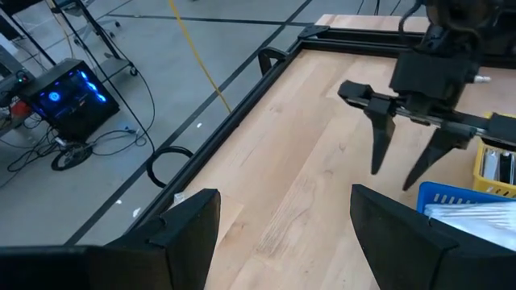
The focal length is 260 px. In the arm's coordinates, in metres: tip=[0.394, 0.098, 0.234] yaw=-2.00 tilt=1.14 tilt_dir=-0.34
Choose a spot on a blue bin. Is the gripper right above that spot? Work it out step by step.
Blue bin: pixel (436, 192)
Going straight down, the gripper lands: below the picture
Gap right in the picture ≈ 0.152 m
Gap up in the picture ≈ 0.103 m
Picture right, in the arm's axes = (cos(yaw), sin(yaw)) = (cos(-2.00), sin(-2.00)) = (-0.416, -0.909)
Picture up, in the arm's axes = (-sin(yaw), cos(yaw)) = (0.909, -0.416)
Move = gap right · picture right + gap up · picture up = 0.152 · (-0.416, -0.909) + 0.103 · (0.909, -0.416) = (0.030, -0.181) m
Target = tip + move = (0.394, 0.098) + (0.030, -0.181) = (0.424, -0.083) m
Length of the move = √(0.030² + (-0.181)²) = 0.183 m
Lined up (within 0.02 m)? 0.183 ≥ 0.02, so no
